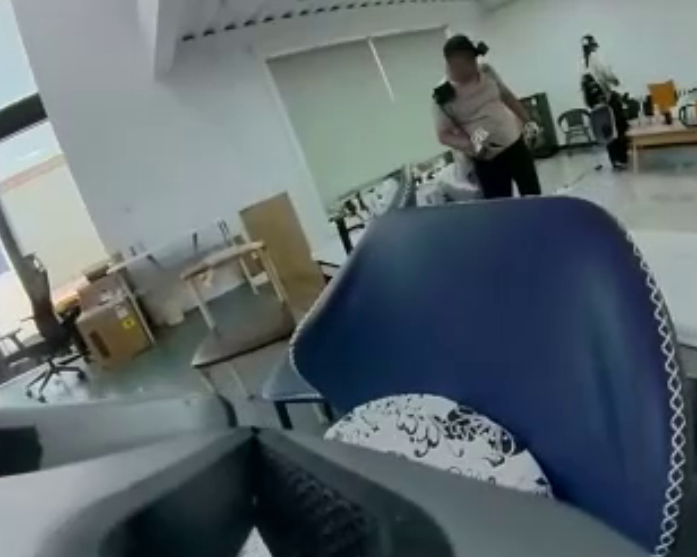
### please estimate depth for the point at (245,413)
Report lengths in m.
Roughly 1.42 metres.

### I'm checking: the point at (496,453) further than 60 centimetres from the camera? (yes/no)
No.

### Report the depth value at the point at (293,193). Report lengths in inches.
Roughly 144 inches.

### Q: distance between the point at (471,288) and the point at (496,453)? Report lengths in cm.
Roughly 16 centimetres.

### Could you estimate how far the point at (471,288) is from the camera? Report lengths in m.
Roughly 0.32 metres.

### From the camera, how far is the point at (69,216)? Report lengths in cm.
Roughly 265 centimetres.

